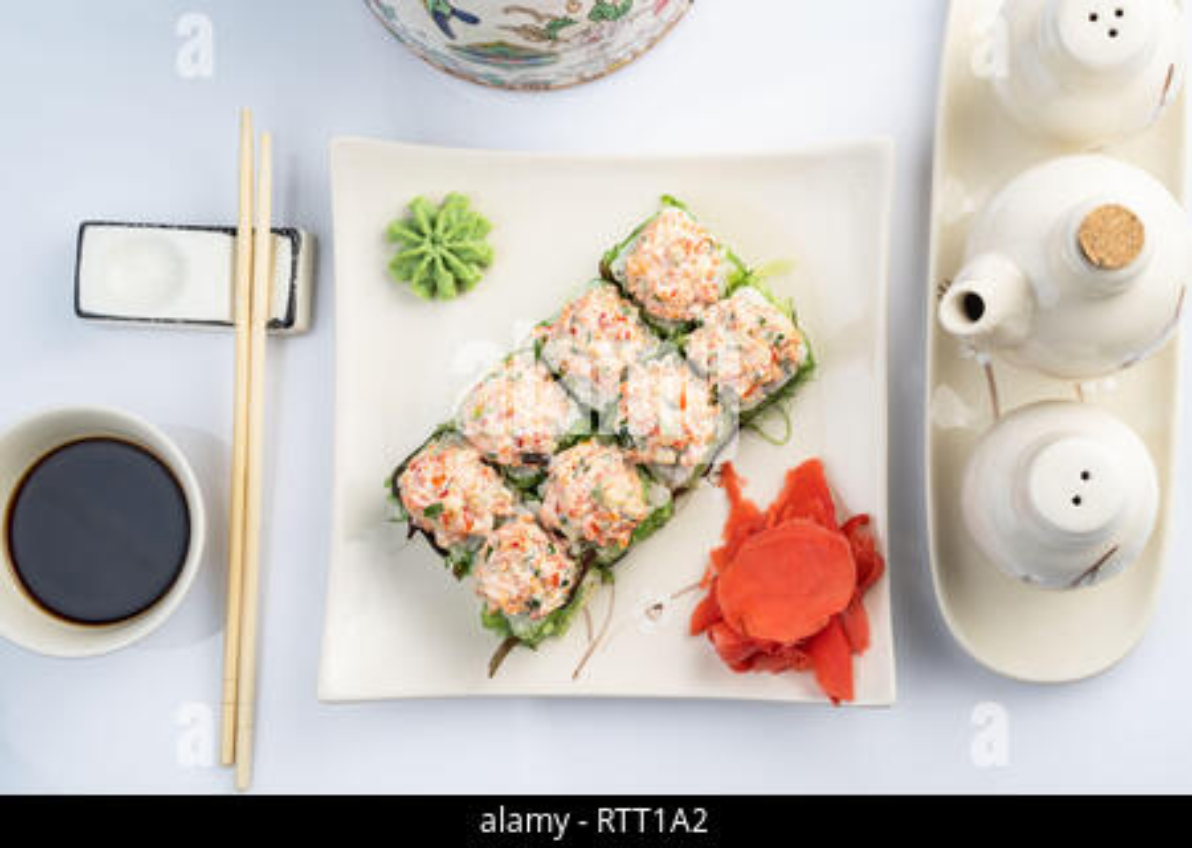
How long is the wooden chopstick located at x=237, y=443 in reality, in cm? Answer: Approx. 23 cm
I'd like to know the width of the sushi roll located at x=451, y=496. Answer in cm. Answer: Approx. 4 cm
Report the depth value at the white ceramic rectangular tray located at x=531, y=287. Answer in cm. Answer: Approx. 64 cm
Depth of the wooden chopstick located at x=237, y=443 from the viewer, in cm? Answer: Approx. 63 cm
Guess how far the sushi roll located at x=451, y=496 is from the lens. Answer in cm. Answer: Approx. 61 cm
